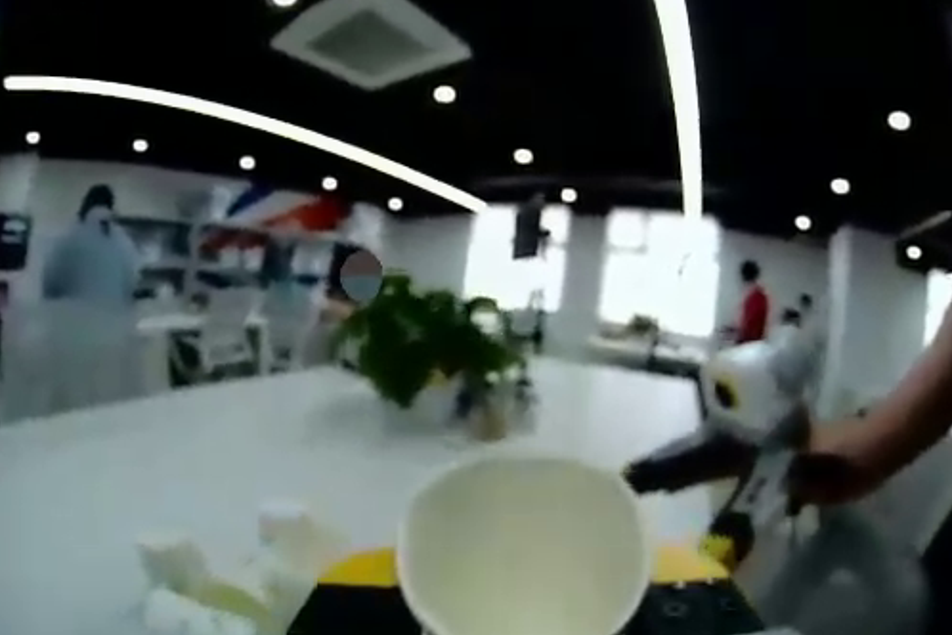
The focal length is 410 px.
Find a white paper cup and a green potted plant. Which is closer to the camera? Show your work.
White paper cup: pixel (522, 553), depth ≈ 10.5 cm
Green potted plant: pixel (421, 339), depth ≈ 69.6 cm
Comparison: 10.5 < 69.6
Closer: white paper cup
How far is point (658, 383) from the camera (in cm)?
165.6
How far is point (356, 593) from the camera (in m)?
0.08
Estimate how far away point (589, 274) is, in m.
5.41
